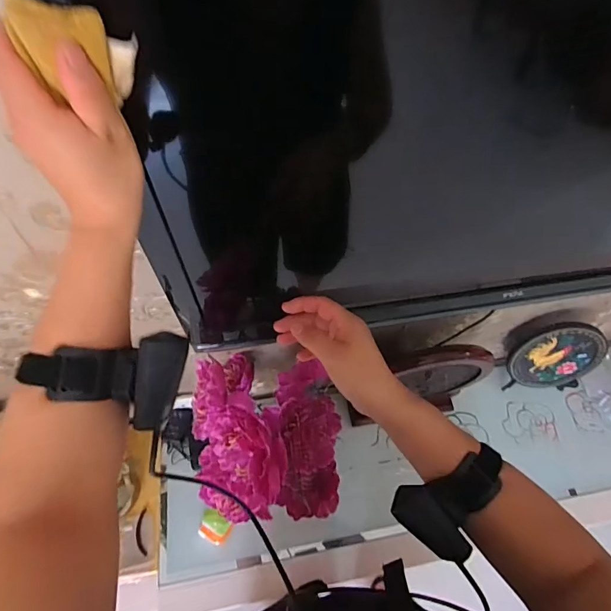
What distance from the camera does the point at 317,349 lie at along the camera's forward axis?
386 millimetres

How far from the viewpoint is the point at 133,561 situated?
0.898 meters

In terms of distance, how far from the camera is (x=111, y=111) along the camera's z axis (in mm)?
263

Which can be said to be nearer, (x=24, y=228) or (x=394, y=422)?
(x=394, y=422)

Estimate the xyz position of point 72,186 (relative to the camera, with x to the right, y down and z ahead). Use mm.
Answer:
(-152, -78, 270)

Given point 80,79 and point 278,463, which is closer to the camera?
point 80,79

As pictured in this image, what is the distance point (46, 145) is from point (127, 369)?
15.9 cm

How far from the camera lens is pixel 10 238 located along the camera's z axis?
47.0 centimetres

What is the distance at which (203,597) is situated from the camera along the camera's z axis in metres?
0.840

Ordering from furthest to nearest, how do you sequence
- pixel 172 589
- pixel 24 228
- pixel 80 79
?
pixel 172 589 > pixel 24 228 > pixel 80 79

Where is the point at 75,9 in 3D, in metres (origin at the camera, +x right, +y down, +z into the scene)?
(-0.128, -0.165, 0.223)

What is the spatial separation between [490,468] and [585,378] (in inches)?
34.60

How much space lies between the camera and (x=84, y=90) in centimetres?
24.4

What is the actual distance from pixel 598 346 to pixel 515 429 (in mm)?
275

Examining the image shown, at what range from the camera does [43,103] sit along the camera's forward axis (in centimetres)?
24.8

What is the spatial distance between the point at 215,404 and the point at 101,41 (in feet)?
1.592

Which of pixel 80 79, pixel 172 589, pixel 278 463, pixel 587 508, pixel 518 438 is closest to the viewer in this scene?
pixel 80 79

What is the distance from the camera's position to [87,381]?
29.0 cm

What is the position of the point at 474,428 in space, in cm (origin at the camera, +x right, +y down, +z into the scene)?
(41.3, 29.7, 102.6)

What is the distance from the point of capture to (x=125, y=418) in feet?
1.058

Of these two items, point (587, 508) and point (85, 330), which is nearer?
point (85, 330)

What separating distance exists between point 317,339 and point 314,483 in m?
0.436

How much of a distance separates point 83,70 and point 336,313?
27.2 cm
